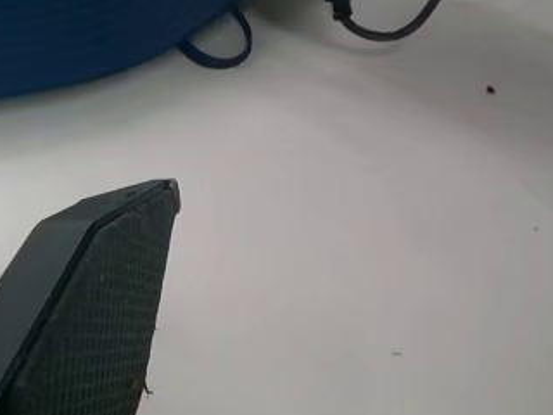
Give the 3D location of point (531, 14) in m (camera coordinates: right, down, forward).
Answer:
(0.150, -0.114, 0.384)

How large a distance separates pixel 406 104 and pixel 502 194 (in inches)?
2.68

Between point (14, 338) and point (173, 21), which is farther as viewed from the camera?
point (173, 21)

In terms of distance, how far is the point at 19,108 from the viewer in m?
0.338

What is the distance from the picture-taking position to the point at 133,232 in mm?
87

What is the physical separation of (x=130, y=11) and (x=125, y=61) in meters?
0.031

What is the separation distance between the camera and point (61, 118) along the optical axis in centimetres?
33.6

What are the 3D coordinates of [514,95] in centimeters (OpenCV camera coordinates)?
(12.5, -5.9, 34.9)

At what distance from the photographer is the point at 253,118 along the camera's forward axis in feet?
1.109

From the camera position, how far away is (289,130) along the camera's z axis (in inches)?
13.15

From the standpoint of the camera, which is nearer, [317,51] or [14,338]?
[14,338]

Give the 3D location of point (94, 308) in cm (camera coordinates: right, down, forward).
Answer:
(-1.9, 1.1, 7.5)

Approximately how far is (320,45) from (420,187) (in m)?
0.103

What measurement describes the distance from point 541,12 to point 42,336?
0.387m

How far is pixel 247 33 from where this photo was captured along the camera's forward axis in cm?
36.5

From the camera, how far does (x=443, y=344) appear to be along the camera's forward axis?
0.273m

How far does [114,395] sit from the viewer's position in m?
0.080

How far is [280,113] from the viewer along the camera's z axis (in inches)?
13.37

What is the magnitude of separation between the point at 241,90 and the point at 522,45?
0.529 ft

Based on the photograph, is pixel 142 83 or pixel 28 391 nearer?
pixel 28 391
